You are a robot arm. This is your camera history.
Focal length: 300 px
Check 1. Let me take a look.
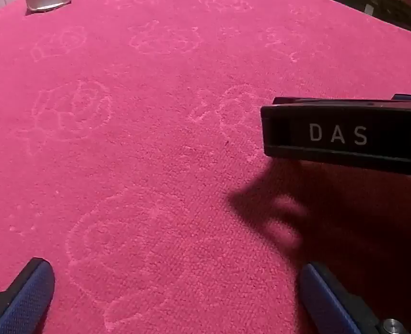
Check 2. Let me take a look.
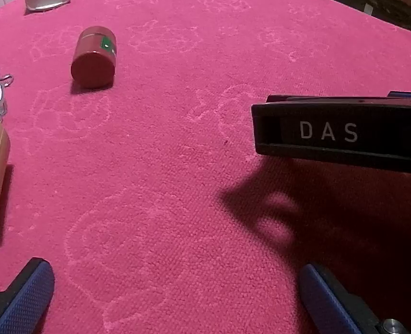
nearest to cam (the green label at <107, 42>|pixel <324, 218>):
Pixel <324, 218>
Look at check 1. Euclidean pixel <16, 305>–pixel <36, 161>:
89 mm
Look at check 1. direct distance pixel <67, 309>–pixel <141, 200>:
58 mm
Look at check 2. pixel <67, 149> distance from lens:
145 mm
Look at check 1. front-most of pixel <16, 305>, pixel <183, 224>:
Pixel <16, 305>
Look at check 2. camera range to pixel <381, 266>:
112 mm
